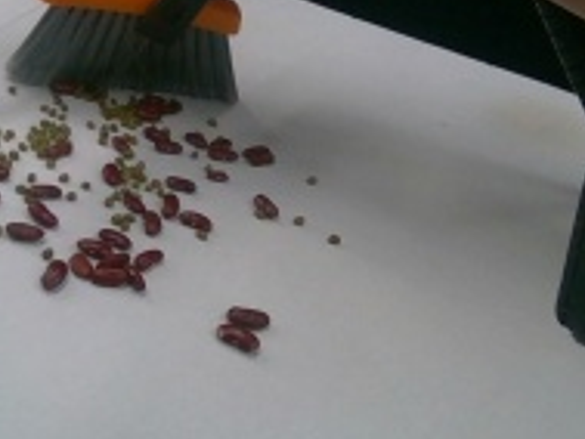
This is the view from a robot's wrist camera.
depth of the spot at pixel x=301, y=199
Measure in centimetres. A rough figure will do.
Somewhere near 36 cm.
How far off is the spot at pixel x=481, y=140 from whoever took this picture, in centimetres? A rough figure will do.
49 cm, roughly.
How far from the camera would you say the spot at pixel x=246, y=434 is, in centimetres? A rough figure will do.
Somewhere near 23 cm.
What is the distance between the camera and the spot at pixel x=416, y=295, in centimetres? A rough figure will do.
32 cm from the camera.
Camera-to-spot at pixel x=366, y=106 range, in centimetres? A rough figure will do.
It's 49 cm away.
Guess how far the spot at pixel x=205, y=378 is from the lens. Measure in centimetres. A rough figure will do.
Around 25 cm.
Is the separation between the spot at pixel x=468, y=32 and the camera under 43 cm? (yes/no)
No
distance the spot at pixel x=205, y=378 and the spot at pixel x=468, y=32
Measure in centimetres. A rough figure will do.
Around 70 cm, point to point.
